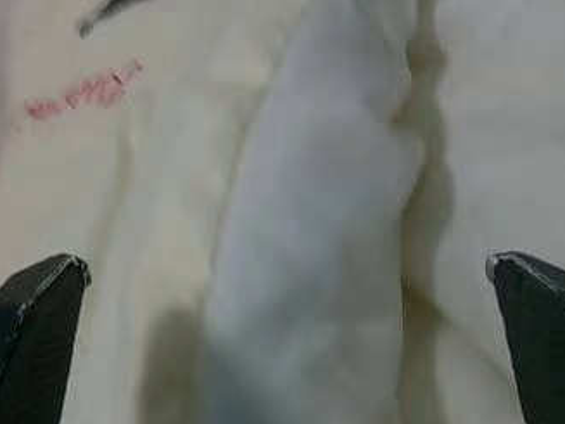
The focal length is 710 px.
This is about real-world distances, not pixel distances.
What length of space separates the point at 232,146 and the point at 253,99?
1.7cm

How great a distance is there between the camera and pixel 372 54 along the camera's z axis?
0.20m

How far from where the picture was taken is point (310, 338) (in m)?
0.14

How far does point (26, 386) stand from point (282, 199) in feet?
0.25

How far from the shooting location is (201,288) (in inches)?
5.67

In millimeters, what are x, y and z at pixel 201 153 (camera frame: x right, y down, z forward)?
(-20, -14, 169)

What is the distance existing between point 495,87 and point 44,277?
0.13 metres

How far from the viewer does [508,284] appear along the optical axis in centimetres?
11.4

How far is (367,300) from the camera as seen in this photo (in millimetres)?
150

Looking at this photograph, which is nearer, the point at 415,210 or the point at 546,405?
the point at 546,405

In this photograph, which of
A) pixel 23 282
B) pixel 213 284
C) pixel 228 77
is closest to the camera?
pixel 23 282

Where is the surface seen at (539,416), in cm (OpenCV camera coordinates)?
(3.6, 2.8, 10.3)

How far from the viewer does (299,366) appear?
132mm

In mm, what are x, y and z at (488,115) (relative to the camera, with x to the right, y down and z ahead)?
(51, -24, 177)

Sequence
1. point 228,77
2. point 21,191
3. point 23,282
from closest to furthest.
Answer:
1. point 23,282
2. point 228,77
3. point 21,191

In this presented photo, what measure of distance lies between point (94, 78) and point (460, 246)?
1.460 ft

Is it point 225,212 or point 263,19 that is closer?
point 225,212

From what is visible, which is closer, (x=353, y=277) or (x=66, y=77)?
(x=353, y=277)

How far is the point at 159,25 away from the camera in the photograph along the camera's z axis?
20.95 inches

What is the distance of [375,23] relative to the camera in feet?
0.68

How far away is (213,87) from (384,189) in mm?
55

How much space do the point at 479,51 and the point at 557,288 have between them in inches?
4.46

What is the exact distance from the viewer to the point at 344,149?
0.16 meters
